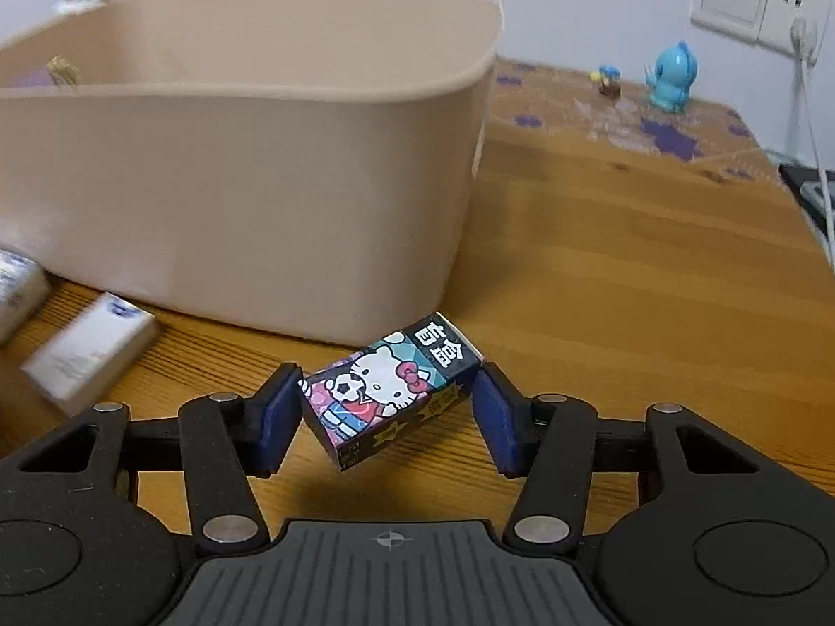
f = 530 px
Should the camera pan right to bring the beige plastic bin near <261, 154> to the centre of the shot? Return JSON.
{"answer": "no"}
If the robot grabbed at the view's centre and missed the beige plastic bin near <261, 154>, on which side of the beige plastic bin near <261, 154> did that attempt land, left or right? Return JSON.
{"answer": "right"}
